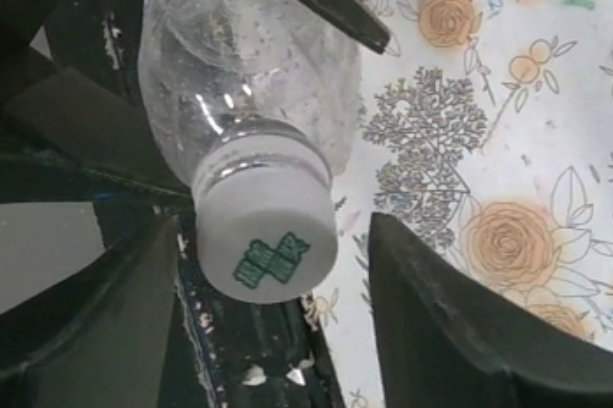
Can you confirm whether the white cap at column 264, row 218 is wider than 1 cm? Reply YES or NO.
YES

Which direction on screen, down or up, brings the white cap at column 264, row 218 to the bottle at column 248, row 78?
Up

